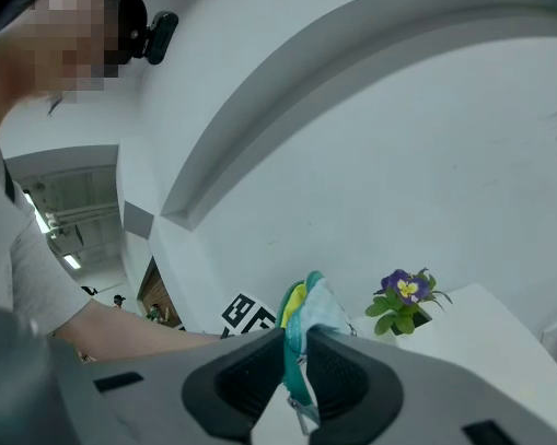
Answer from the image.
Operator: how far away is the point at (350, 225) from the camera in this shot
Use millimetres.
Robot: 447
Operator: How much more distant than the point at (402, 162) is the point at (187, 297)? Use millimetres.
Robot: 472
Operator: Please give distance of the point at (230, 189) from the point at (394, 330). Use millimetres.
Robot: 730
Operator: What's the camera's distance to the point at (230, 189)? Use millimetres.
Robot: 721
